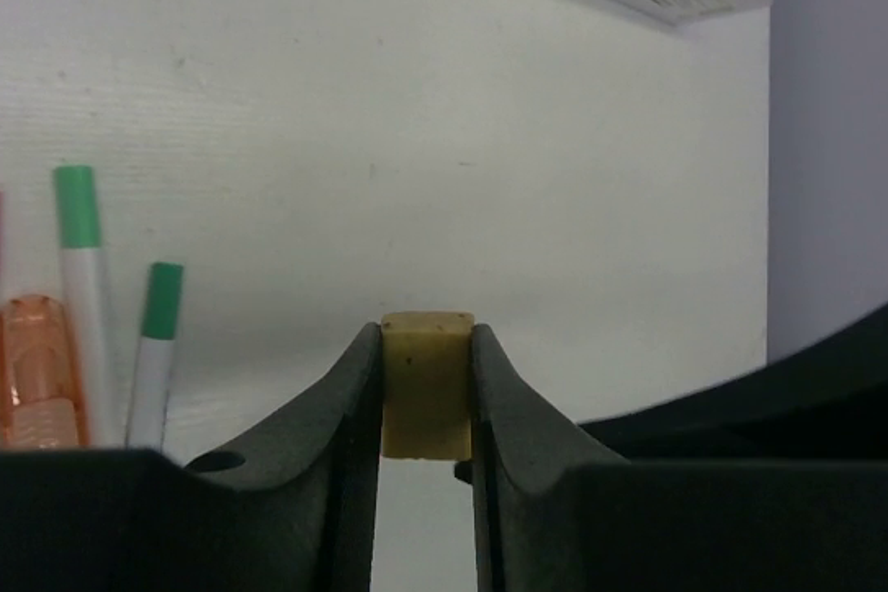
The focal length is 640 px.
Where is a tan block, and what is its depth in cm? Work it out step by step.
Position in the image: (426, 396)
Endpoints: (427, 313), (427, 458)
Apparent size = 458 − 313 = 145 px
True size ≈ 3.3 cm
Distance from the camera = focal length × true size / apparent size = 640 × 3.3 / 145 = 14.6 cm
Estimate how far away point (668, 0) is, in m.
0.443
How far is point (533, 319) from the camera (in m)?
0.404
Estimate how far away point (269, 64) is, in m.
0.283
